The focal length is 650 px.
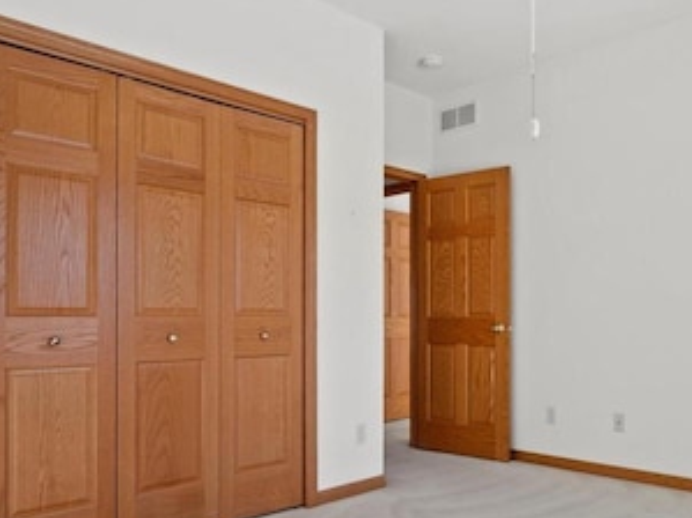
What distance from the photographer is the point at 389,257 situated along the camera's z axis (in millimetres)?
7054

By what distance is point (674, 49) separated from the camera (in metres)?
3.83

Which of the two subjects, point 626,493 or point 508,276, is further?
point 508,276

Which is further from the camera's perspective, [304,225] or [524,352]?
[524,352]

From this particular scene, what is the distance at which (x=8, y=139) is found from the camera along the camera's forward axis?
2.93 metres

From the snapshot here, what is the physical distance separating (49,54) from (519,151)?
2.97m

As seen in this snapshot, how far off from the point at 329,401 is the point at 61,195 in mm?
1700

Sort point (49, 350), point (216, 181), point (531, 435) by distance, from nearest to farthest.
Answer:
point (49, 350), point (216, 181), point (531, 435)

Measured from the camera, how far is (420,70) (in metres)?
4.88

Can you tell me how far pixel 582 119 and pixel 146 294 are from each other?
2960 mm

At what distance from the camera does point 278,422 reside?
11.8ft

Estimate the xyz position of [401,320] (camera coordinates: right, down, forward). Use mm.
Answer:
(635, 670, 7016)

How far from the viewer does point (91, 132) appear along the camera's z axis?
3.14m

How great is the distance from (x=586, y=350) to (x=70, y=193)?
3092 millimetres

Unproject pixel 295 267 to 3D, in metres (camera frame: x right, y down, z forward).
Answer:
(-0.25, 0.06, 3.73)

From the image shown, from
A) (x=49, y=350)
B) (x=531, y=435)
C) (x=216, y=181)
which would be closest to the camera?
(x=49, y=350)

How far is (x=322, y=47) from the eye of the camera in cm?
397

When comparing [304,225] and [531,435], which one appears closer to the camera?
[304,225]

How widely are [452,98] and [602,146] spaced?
144cm

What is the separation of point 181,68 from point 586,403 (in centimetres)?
310

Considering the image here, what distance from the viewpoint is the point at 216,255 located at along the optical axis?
135 inches

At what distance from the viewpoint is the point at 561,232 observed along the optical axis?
174 inches

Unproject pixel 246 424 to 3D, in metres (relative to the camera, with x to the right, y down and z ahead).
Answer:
(-0.49, 0.87, 3.48)
